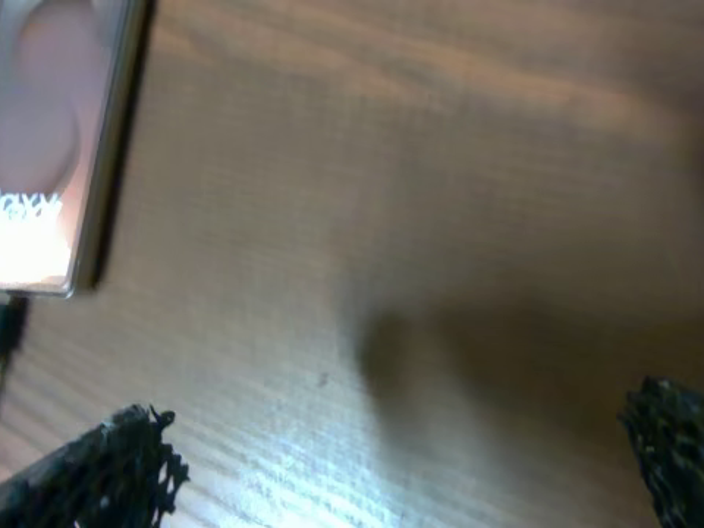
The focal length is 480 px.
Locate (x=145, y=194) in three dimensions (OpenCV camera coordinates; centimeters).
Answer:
(-8.0, -2.7, 18.9)

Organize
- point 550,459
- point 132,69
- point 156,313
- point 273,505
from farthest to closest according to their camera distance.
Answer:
point 132,69 > point 156,313 > point 273,505 > point 550,459

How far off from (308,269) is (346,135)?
0.049 metres

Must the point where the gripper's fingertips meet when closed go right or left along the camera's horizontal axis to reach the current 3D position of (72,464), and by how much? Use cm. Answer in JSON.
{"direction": "left", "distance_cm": 4.8}

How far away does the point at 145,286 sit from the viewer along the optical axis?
0.181 m

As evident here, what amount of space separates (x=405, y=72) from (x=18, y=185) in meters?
0.161

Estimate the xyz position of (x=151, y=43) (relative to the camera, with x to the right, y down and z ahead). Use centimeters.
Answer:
(-8.4, -9.3, 20.2)

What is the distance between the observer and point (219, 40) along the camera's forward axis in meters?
0.193

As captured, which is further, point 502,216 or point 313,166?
point 313,166

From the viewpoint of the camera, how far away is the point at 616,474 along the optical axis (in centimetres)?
12.7

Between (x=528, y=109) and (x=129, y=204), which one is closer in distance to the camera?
(x=528, y=109)

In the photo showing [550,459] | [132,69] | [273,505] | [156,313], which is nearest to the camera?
[550,459]

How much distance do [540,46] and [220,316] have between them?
143 mm

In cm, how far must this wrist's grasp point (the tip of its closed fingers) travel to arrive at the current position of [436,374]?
5.5

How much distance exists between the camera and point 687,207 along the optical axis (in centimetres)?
13.4

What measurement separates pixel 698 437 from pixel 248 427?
0.419 ft

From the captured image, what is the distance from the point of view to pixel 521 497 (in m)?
0.133

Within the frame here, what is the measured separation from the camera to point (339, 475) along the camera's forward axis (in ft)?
0.487

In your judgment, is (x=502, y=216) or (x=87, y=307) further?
(x=87, y=307)

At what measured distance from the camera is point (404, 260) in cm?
15.5

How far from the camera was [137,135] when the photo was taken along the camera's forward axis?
0.195 metres

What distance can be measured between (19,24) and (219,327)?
0.173 metres

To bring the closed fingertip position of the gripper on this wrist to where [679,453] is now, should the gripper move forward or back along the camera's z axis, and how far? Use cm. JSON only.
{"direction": "back", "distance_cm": 2.6}

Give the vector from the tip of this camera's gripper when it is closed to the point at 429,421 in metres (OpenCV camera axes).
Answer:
(0.019, 0.014, 0.049)

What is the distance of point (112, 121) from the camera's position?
0.194 m

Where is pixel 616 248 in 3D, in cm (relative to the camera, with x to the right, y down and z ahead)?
(7.9, -0.5, 13.7)

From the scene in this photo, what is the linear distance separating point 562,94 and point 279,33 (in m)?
0.108
